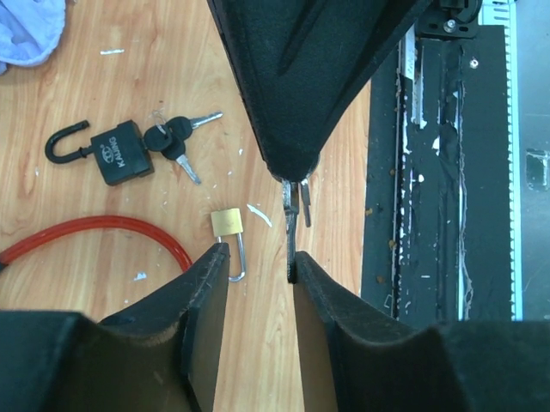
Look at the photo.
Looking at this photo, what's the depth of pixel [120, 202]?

Looks like 0.383 m.

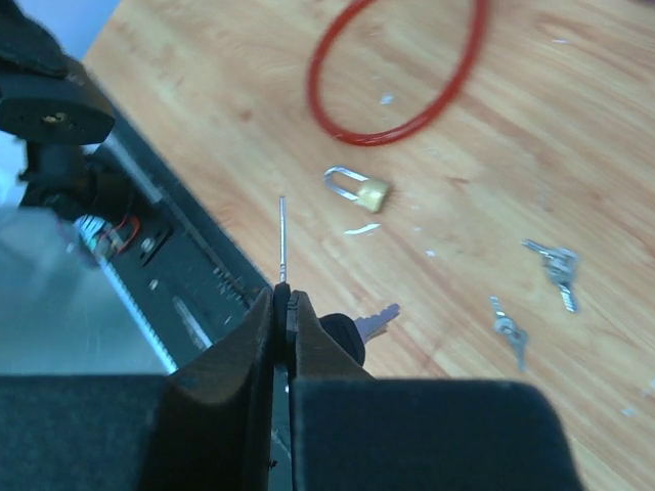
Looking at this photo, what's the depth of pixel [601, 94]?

Looks like 0.376 m.

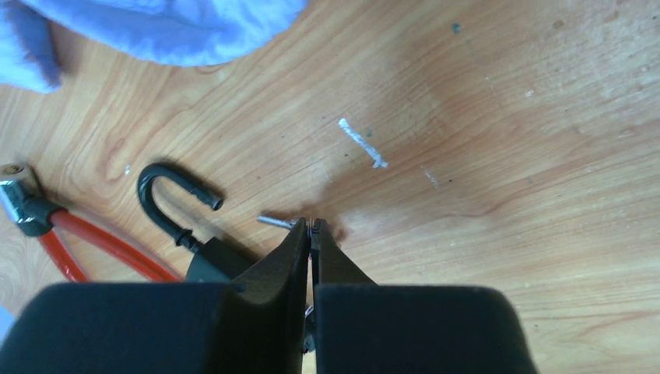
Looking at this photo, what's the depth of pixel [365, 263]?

Looks like 0.165 m.

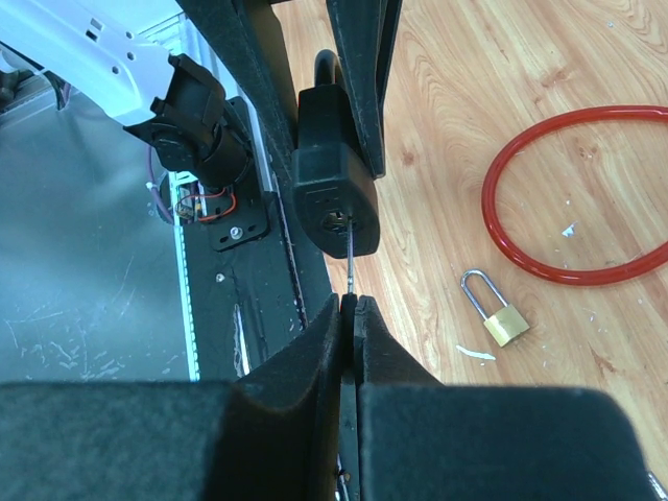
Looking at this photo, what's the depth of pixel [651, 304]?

Looks like 0.341 m.

